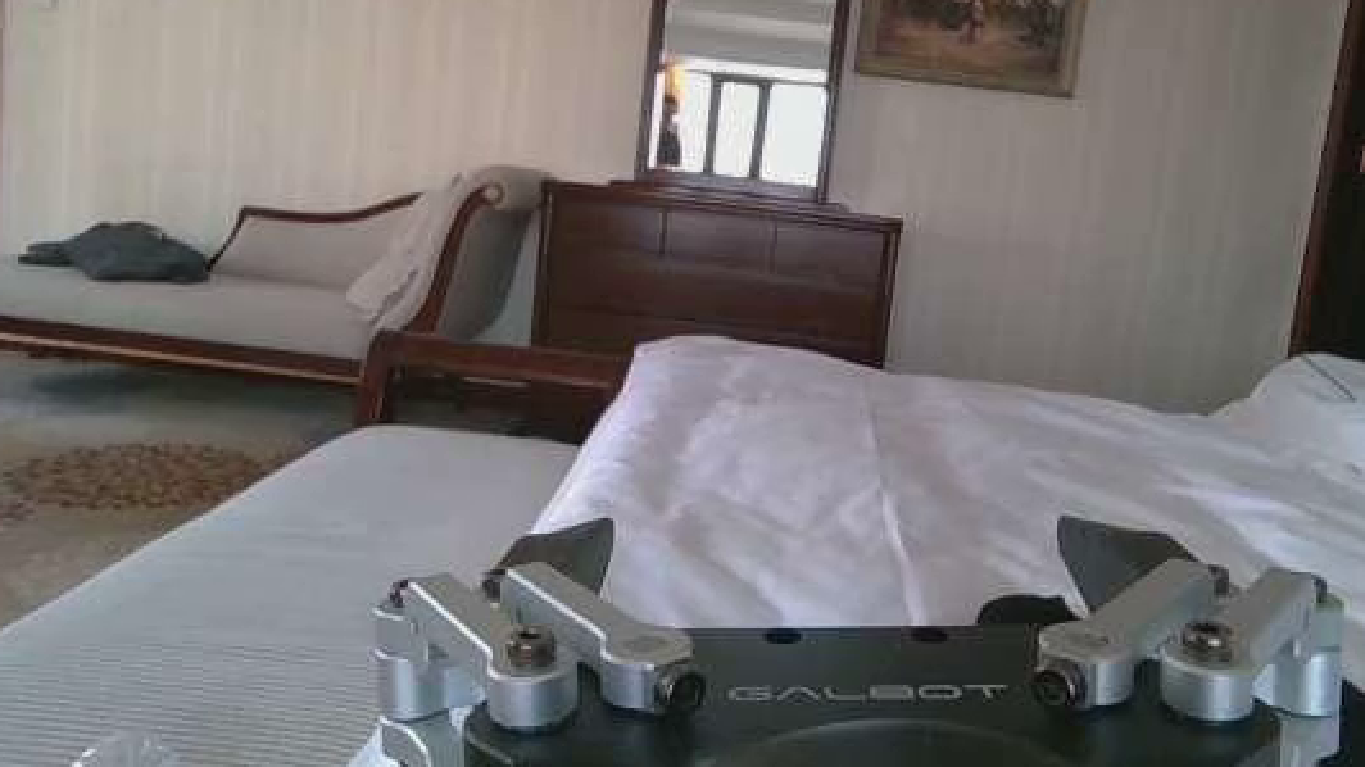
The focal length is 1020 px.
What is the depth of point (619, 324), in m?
3.268
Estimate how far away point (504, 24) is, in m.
3.638
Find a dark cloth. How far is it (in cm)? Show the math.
Position in the image: (114, 250)
Edge pixels: (26, 251), (196, 251)
Apparent size = 196 - 26 = 170 px
Real size ~ 56.2 cm
Distance = focal length * real size / apparent size = 1020 * 56.2 / 170 = 337.2 cm
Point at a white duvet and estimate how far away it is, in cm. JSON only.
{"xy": [781, 486], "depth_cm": 100.2}
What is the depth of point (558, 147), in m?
3.685
